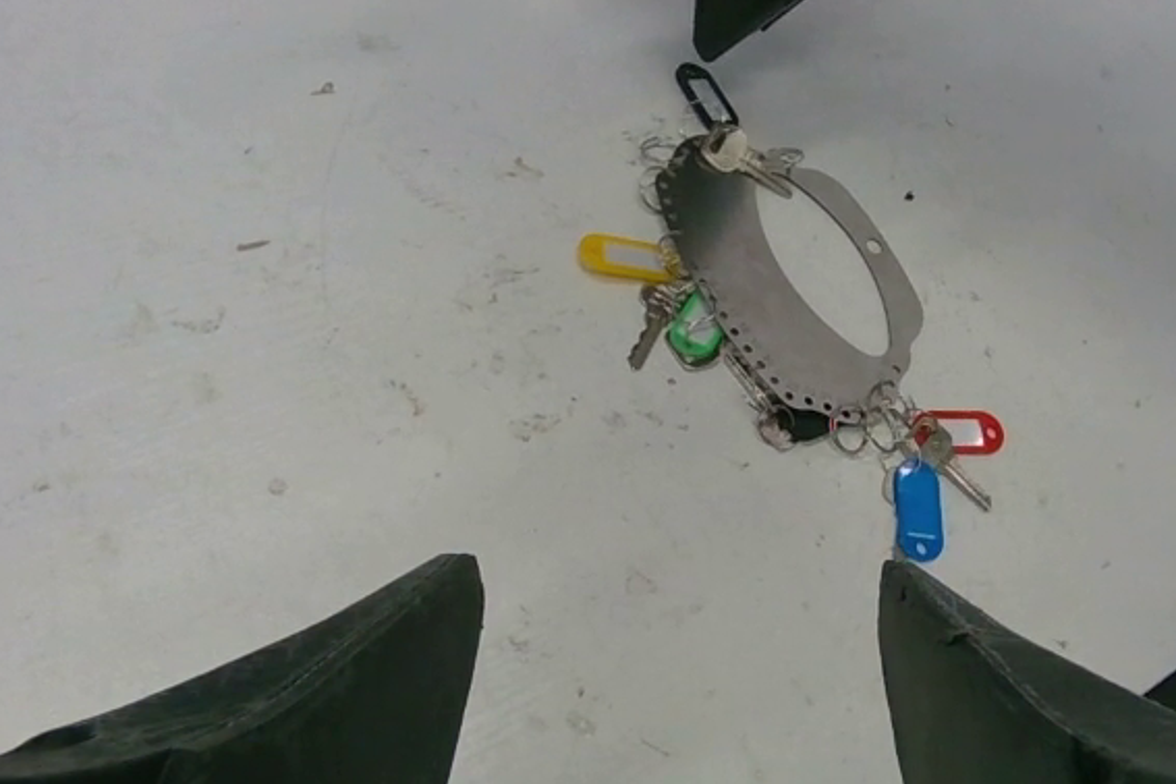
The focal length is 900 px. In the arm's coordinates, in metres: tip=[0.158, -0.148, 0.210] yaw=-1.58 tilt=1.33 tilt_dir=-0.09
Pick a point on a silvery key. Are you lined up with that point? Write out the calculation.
Silvery key: pixel (749, 164)
Spot straight below the gripper: (540, 740)
Gap right in the picture ≈ 0.082 m
Gap up in the picture ≈ 0.292 m
Picture right, in the arm's axes = (cos(yaw), sin(yaw)) = (cos(-1.58), sin(-1.58)) = (-0.009, -1.000)
Picture up, in the arm's axes = (-sin(yaw), cos(yaw)) = (1.000, -0.009)
Move = gap right * picture right + gap up * picture up = 0.082 * (-0.009, -1.000) + 0.292 * (1.000, -0.009) = (0.291, -0.085) m
Target = tip + move = (0.158, -0.148) + (0.291, -0.085) = (0.449, -0.233) m
Length of the move = sqrt(0.291^2 + (-0.085)^2) = 0.303 m
Lined up (within 0.02 m)? 0.303 >= 0.02, so no
